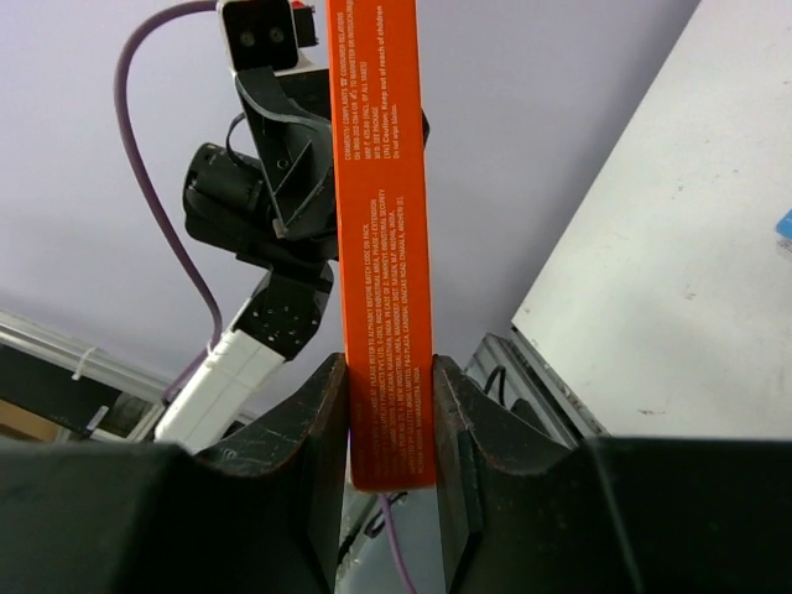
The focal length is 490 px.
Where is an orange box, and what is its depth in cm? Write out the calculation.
Position in the image: (375, 81)
Opposite edges: (341, 246), (427, 242)
Apparent size = √((427 - 341)² + (246 - 242)²) = 86 px
Real size ≈ 2.3 cm
Depth = focal length × real size / apparent size = 490 × 2.3 / 86 = 13.1 cm
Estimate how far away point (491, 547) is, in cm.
5.9
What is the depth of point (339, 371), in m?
0.12
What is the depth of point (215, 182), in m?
0.34
